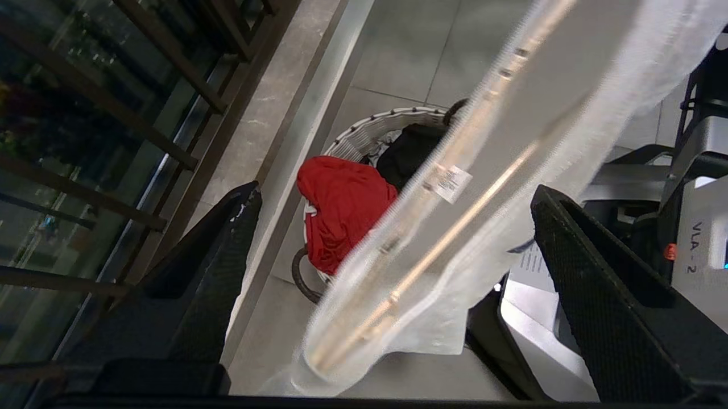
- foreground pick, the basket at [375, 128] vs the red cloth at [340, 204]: red cloth
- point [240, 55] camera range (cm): 78.8
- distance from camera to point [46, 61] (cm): 47.8
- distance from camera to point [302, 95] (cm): 87.7
